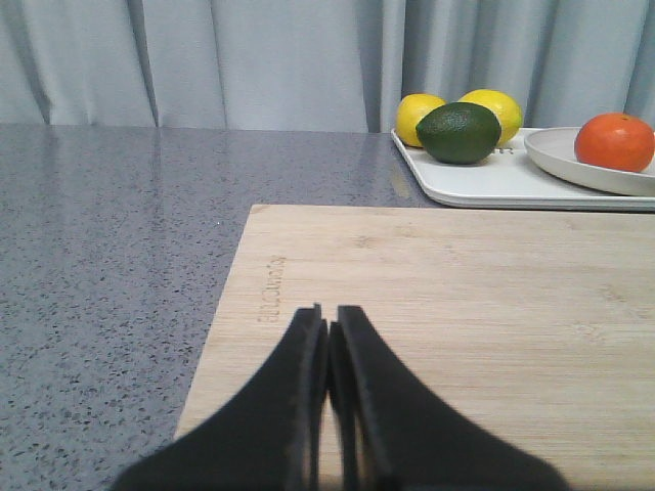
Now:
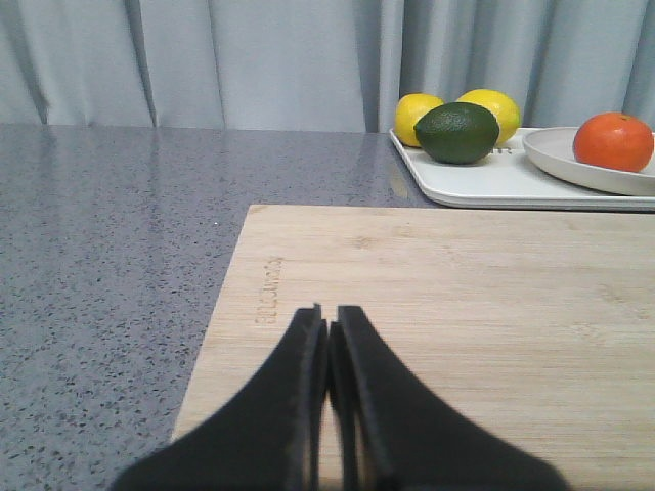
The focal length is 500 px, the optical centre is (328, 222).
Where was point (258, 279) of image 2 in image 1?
[261, 278]
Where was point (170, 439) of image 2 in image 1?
[173, 437]
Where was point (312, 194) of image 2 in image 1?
[314, 194]
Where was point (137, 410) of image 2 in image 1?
[141, 408]
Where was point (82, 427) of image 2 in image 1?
[86, 424]
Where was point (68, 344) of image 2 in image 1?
[72, 342]
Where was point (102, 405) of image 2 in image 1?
[106, 403]
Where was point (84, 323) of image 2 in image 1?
[88, 322]
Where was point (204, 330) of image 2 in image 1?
[207, 329]
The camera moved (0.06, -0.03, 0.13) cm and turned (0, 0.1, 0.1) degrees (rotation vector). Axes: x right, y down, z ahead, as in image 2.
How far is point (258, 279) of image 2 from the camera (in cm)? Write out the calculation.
Match in image 1: (261, 278)
Lens distortion: small
Corrected for the turn = (261, 278) rotated by (0, -0.1, -0.1) degrees = (260, 278)
Shift in x = 260 − 258 = 2 px, too small to triangulate
Depth by eye ≈ 27.9 cm
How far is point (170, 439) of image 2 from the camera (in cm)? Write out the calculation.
Match in image 1: (173, 437)
Lens distortion: small
Corrected for the turn = (173, 437) rotated by (0, -0.1, -0.1) degrees = (172, 437)
Shift in x = 172 − 170 = 2 px, too small to triangulate
Depth by eye ≈ 19.0 cm
